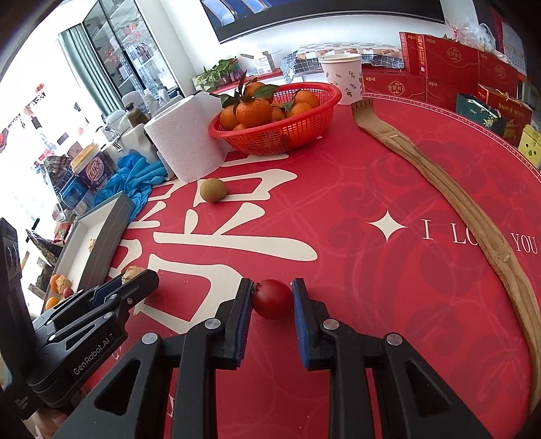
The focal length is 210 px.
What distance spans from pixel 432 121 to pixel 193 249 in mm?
343

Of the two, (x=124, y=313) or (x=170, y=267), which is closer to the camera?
(x=124, y=313)

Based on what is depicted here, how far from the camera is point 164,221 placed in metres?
0.23

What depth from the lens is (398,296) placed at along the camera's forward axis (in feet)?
0.34

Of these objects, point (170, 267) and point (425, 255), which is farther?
point (170, 267)

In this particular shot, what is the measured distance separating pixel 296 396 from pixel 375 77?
53.37 inches

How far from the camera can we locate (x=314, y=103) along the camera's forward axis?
0.23 m

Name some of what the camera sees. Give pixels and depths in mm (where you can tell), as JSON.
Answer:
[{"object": "grey box tray", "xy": [101, 243], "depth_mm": 202}, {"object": "small red round fruit", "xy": [272, 299], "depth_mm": 107}, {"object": "long bamboo back scratcher", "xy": [456, 199]}, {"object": "paper roll", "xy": [184, 142], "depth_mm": 216}, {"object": "round greenish-brown fruit", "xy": [213, 190], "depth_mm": 197}]

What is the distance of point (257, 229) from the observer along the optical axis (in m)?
0.17

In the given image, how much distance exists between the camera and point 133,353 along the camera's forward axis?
53 millimetres

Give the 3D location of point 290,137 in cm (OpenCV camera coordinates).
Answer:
(1.9, -9.6, 19.8)

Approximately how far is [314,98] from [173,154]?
195mm

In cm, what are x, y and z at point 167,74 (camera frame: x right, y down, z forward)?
(-101.2, -150.3, 139.2)

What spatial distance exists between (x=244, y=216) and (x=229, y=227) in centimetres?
1.7

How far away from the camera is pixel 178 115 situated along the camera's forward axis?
19.3 cm

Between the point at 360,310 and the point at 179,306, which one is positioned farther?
the point at 179,306

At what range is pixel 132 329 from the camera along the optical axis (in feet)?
0.48

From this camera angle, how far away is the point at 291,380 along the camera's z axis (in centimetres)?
9.5
